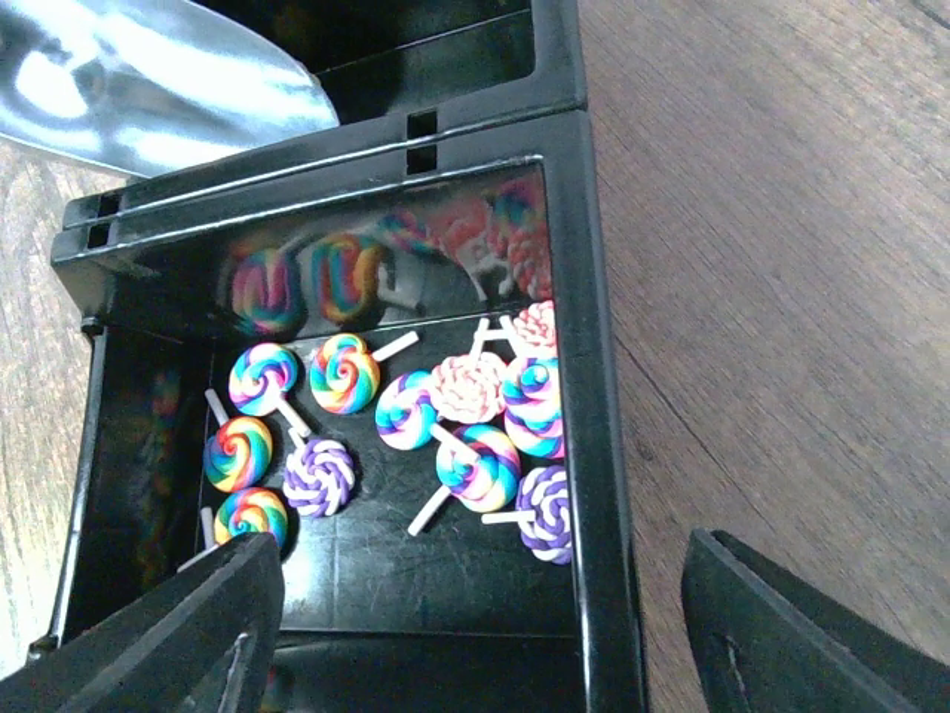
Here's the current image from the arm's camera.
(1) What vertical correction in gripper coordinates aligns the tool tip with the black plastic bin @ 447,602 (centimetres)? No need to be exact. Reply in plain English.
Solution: It's 7 cm down in the gripper's frame.
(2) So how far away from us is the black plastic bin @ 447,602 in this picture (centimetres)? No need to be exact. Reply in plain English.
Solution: 17 cm or so.
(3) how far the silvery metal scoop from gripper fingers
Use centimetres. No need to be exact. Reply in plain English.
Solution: I'd put it at 18 cm.
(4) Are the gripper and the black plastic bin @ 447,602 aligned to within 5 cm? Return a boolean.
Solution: False
